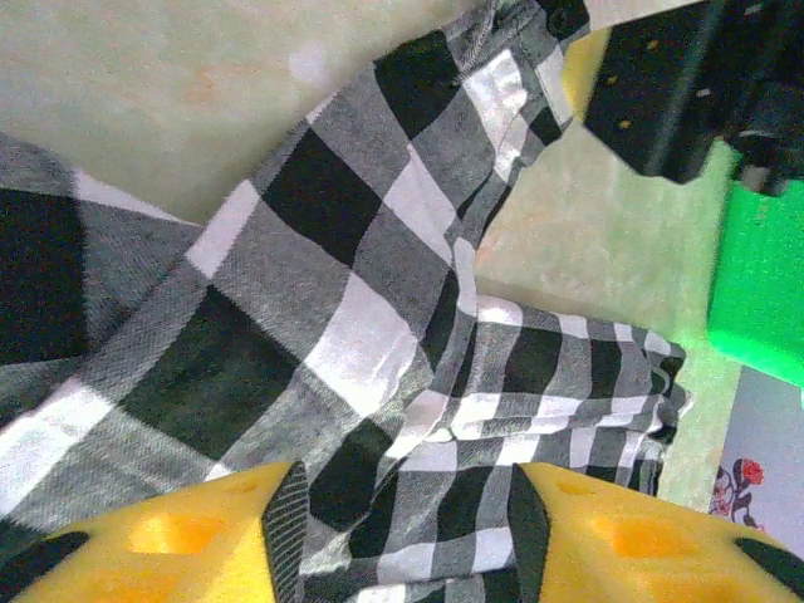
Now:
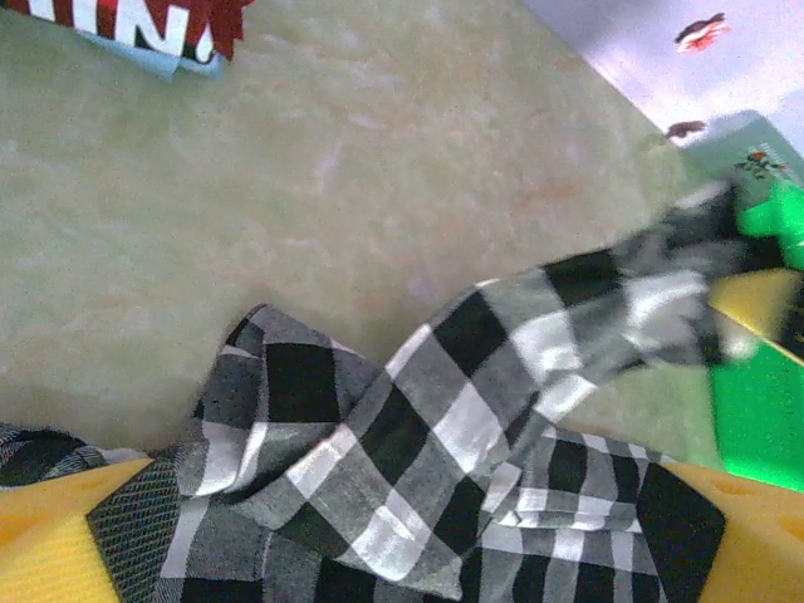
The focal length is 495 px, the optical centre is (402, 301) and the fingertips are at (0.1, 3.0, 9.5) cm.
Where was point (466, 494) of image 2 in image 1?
[362, 444]
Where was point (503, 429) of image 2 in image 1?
[419, 337]
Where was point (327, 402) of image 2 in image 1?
[56, 318]
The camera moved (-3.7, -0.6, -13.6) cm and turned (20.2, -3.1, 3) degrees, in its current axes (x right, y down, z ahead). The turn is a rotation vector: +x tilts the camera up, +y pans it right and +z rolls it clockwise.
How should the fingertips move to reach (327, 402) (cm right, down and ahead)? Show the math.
Same point in image 1: (56, 318)
Lens distortion: small
With the camera's turn undone = (56, 318) rotated by (-20.2, 3.1, -3) degrees = (74, 518)
Disparity in x = 74 − 327 = -253 px
Pixels from centre = 74 − 402 = -328 px
Depth = (focal length × move right − pixels from centre × move ahead) / disparity = (495 × (-3.7) − (-328) × (-13.6)) / (-253) = (-1831.5 − 4460.8) / (-253) = -6292.3 / (-253) = 24.9 cm
Right of the camera = (x − centre x) × depth / focal length = (327 − 402) × 24.9 / 495 = -3.8 cm
Down from the camera = (y − centre y) × depth / focal length = (402 − 301) × 24.9 / 495 = 5.1 cm
From the fingertips = (right, down, depth) − fingertips = (-3.8, 5.1, 24.9) − (0.1, 3.0, 9.5) = (-3.9, 2.1, 15.4) cm
Between the fingers? no
